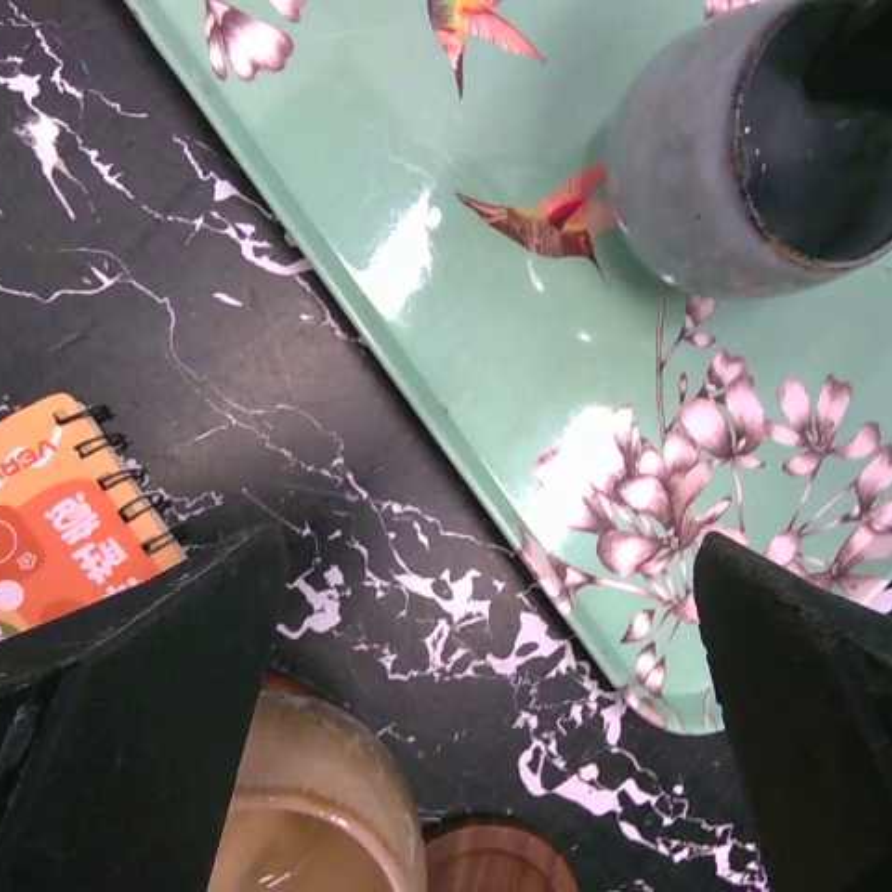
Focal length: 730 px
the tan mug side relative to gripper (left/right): Left
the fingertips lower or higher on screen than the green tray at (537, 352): Lower
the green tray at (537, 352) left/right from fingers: 18 mm to the right
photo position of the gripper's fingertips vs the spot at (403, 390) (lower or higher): Lower
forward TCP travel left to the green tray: 134 mm
